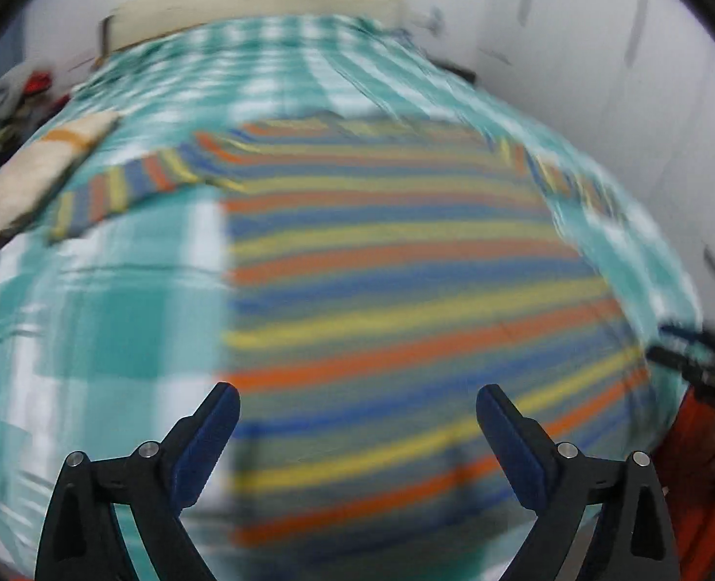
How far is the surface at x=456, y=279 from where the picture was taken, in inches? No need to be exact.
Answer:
9 in
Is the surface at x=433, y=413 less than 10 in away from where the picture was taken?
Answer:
Yep
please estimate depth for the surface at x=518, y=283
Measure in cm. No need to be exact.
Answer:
24 cm
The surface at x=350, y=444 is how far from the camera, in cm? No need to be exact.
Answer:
15 cm
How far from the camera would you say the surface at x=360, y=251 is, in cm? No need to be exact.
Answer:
24 cm
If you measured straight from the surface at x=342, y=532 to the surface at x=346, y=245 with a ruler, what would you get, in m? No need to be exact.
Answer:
0.20 m
